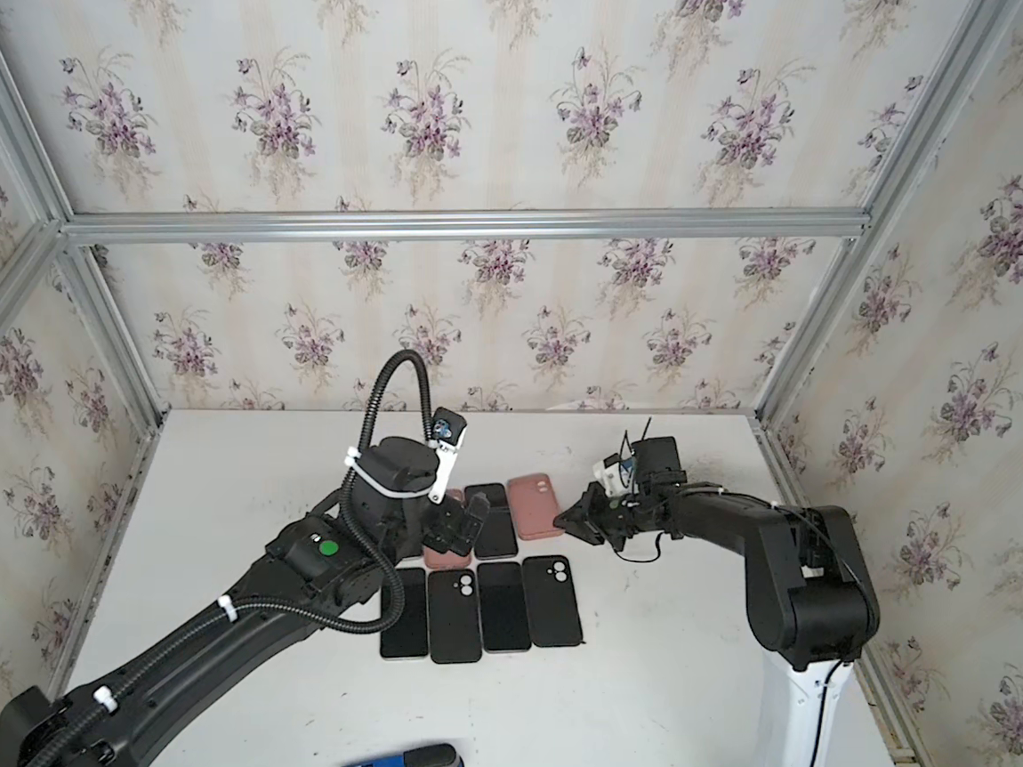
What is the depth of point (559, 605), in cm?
97.5
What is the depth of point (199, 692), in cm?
45.5
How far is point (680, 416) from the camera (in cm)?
126.9
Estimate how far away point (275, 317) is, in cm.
114.6
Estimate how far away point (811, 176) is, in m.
0.964
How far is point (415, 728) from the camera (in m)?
0.866
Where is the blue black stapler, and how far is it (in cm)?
(420, 764), 78.3 cm
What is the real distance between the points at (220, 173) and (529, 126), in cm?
46.3
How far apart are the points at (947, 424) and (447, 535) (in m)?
0.718
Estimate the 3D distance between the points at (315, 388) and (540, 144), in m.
0.579
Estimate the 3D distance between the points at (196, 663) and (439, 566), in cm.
59.1
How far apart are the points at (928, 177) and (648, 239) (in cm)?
37.5
